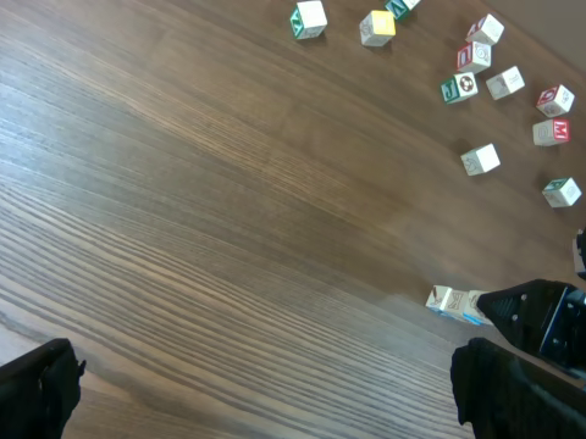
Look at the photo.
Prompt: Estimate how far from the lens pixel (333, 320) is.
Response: roughly 0.467 metres

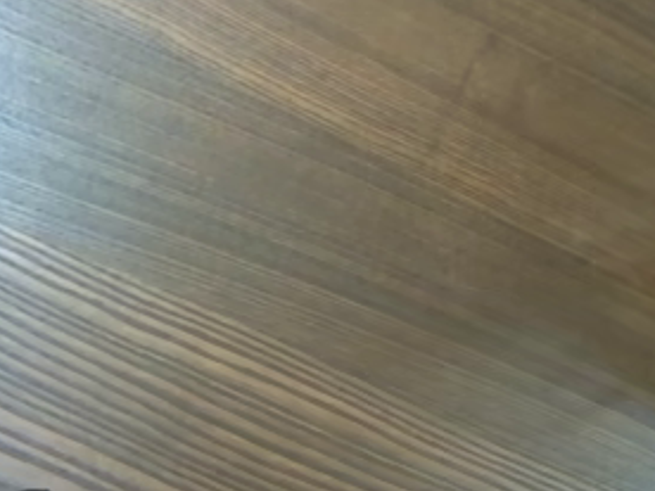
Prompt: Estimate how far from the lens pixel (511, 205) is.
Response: roughly 0.455 metres

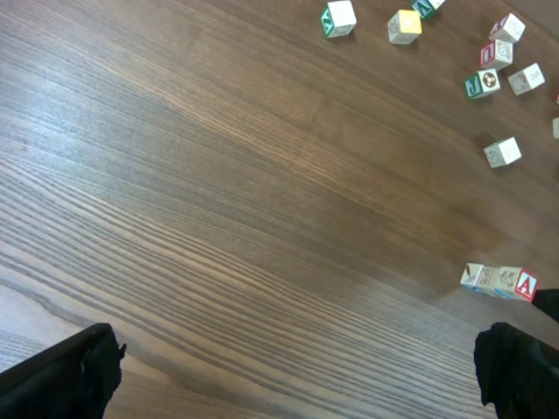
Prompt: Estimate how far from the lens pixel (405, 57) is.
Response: roughly 0.501 metres

